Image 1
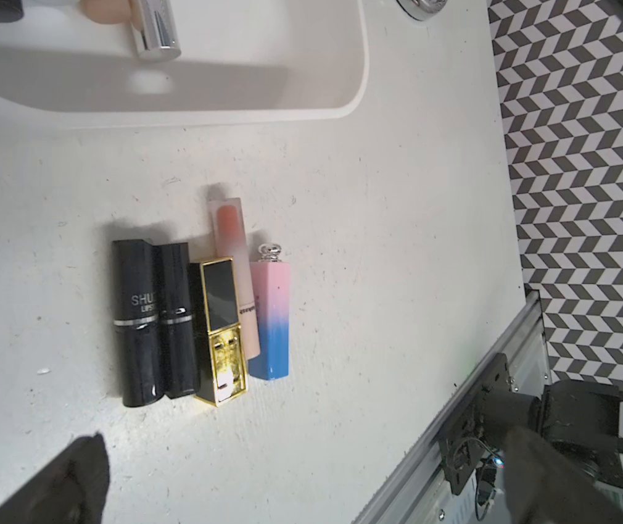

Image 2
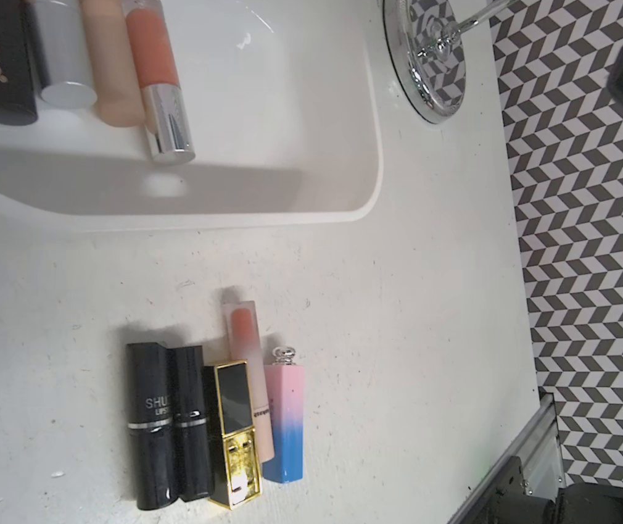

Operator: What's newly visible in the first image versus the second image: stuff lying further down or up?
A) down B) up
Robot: A
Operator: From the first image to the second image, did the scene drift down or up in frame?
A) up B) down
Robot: B
